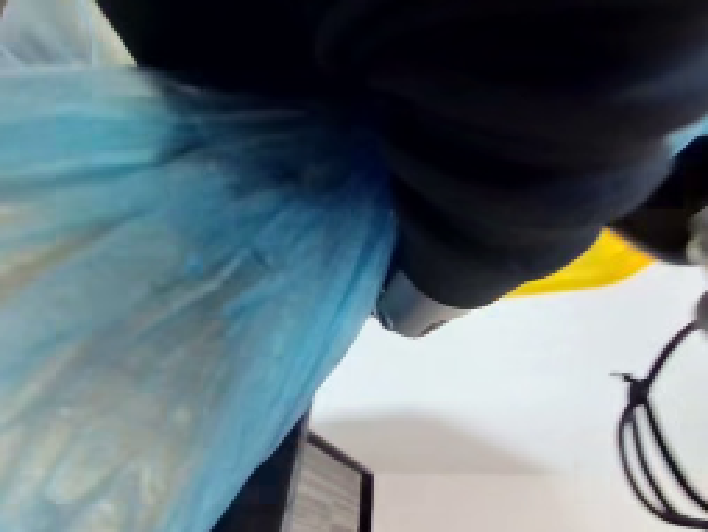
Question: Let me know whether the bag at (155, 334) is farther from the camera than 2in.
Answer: yes

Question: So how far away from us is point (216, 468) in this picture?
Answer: 2.7in

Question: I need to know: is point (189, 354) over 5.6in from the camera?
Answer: no

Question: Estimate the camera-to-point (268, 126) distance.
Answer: 3.0in

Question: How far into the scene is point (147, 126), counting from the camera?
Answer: 2.7in

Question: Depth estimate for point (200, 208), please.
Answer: 2.7in

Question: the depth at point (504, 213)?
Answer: 2.3in

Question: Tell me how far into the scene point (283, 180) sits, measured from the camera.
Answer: 3.0in

